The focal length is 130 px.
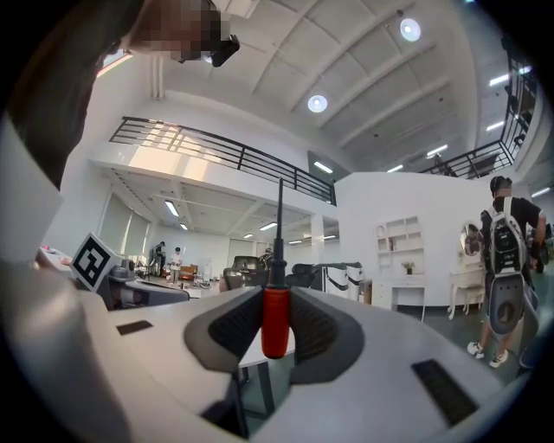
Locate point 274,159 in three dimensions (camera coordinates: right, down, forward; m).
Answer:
(-0.121, -1.654, 3.282)

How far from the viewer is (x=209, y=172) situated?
2218 mm

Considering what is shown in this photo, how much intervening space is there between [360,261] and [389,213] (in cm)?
135.1

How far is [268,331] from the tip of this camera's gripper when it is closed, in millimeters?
58

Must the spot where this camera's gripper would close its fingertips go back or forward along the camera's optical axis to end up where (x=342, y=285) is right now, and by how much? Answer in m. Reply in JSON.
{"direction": "forward", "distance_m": 2.051}

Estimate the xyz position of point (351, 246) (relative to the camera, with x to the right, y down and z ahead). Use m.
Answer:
(1.938, 0.660, 3.197)

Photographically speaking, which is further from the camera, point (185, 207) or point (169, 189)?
point (185, 207)

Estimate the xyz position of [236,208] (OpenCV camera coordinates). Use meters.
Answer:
(-1.293, -0.408, 3.830)

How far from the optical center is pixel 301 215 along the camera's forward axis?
14.287 ft

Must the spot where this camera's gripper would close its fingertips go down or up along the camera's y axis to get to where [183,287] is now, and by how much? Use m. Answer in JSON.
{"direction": "down", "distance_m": 0.989}

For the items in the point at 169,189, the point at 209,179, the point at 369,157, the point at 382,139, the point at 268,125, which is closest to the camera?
the point at 209,179

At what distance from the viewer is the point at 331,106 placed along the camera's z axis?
11.884ft

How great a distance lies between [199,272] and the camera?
5.312 m

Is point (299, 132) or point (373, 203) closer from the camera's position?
point (373, 203)

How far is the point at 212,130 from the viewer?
2.690 meters

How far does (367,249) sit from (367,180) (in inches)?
73.48

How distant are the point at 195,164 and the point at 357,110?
5.525 meters

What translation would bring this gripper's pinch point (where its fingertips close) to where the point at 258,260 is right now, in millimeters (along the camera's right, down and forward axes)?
(-231, 385, 1330)

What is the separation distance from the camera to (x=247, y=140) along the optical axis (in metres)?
3.161

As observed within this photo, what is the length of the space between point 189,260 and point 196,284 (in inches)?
46.26

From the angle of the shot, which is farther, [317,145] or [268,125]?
[317,145]

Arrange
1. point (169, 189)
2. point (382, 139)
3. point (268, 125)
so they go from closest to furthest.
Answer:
point (169, 189)
point (268, 125)
point (382, 139)

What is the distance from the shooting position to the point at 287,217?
14.899 feet

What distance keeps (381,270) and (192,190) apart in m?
4.837

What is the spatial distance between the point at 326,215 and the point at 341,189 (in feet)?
3.707

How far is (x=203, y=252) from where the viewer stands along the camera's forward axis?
5.574 meters

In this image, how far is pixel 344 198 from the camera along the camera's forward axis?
3764 mm
